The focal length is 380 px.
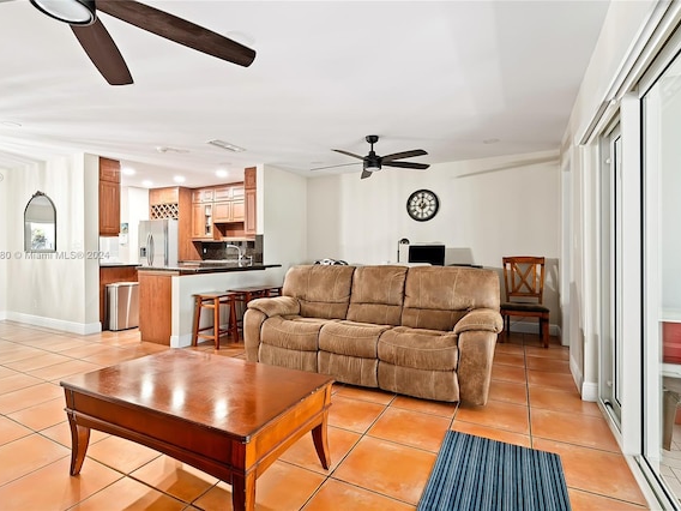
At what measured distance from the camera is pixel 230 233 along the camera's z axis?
309 inches

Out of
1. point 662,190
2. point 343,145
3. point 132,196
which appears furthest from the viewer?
point 132,196

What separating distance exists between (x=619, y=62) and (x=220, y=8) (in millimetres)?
2122

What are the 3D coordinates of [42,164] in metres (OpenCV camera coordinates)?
(-4.50, -1.37, 5.65)

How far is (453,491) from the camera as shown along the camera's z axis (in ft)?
5.98

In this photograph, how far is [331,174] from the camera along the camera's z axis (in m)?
6.73

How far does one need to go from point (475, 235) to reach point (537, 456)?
3960mm

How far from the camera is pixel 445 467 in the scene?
2.02 meters

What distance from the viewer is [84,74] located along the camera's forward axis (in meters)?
2.80

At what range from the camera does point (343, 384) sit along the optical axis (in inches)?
131

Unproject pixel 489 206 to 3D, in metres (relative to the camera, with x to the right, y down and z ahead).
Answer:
(2.22, -0.72, 5.59)

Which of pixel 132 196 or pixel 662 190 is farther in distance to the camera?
pixel 132 196

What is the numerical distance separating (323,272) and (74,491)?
271cm

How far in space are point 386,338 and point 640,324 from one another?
64.2 inches

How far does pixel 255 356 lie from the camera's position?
142 inches

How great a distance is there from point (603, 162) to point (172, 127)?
4047 mm

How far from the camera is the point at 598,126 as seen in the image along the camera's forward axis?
2574 millimetres

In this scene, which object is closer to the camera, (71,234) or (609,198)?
(609,198)

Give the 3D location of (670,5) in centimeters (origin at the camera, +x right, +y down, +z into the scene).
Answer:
(121, -92, 138)

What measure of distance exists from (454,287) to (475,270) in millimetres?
252

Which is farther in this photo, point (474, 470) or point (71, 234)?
point (71, 234)

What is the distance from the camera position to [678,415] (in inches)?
74.5

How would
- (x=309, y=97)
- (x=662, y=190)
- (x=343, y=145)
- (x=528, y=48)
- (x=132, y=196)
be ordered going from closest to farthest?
(x=662, y=190), (x=528, y=48), (x=309, y=97), (x=343, y=145), (x=132, y=196)
